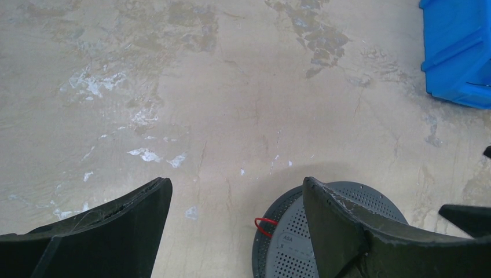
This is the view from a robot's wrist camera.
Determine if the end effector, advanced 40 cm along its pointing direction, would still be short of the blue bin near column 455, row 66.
nope
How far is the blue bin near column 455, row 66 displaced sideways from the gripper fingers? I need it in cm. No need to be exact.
right by 34
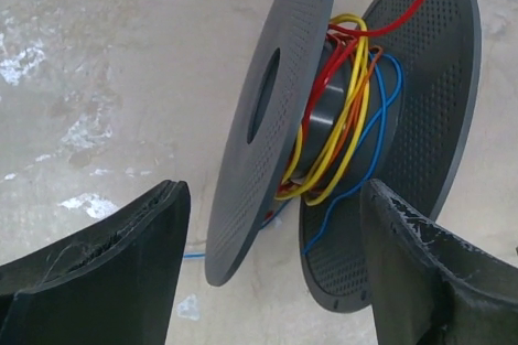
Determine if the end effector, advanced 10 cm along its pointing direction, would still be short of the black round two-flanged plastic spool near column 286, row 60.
nope
